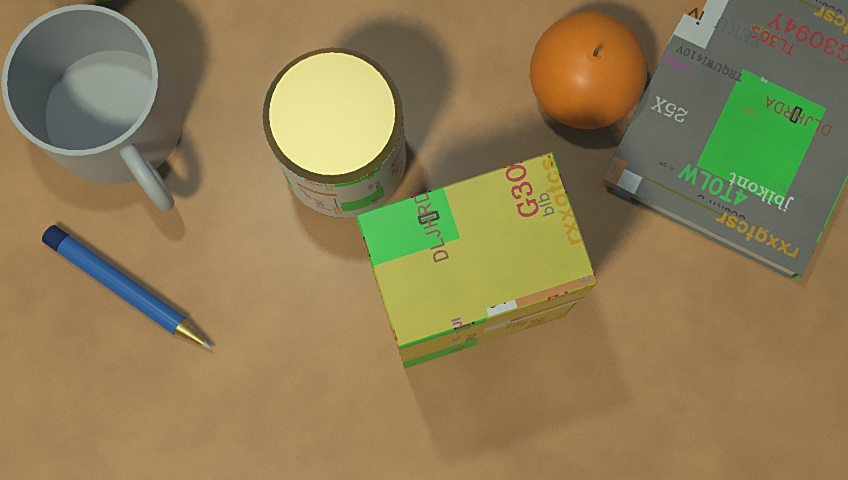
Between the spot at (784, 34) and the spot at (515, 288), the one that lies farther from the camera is the spot at (784, 34).
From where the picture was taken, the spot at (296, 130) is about 695 mm away.
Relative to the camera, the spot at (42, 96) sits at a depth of 796 mm.
